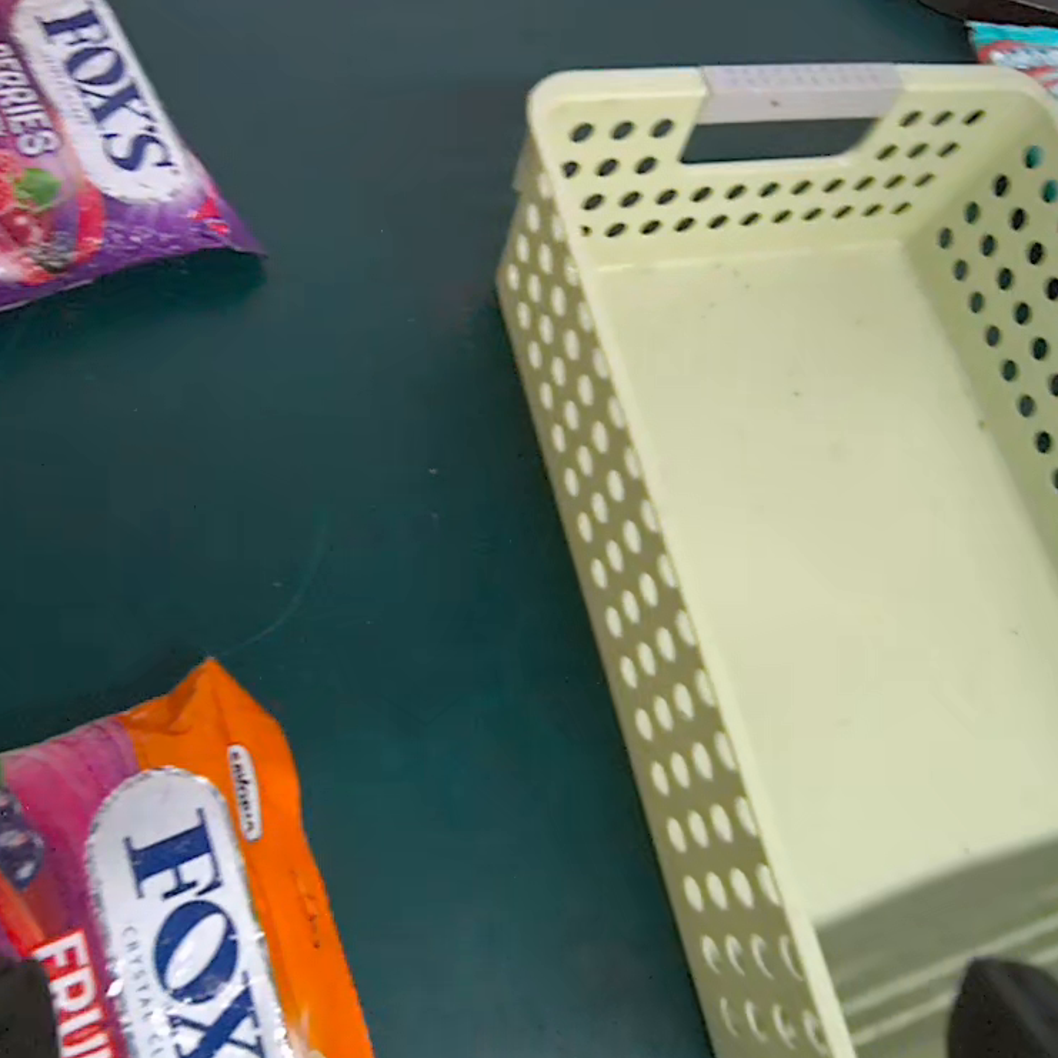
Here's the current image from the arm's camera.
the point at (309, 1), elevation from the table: 0.0 centimetres
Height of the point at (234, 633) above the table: 0.0 centimetres
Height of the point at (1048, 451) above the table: 2.8 centimetres
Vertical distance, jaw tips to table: 18.2 centimetres
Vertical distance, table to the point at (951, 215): 3.2 centimetres
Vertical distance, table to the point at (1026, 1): 2.3 centimetres
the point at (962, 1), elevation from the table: 1.6 centimetres
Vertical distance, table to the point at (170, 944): 2.7 centimetres
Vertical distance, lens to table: 28.7 centimetres
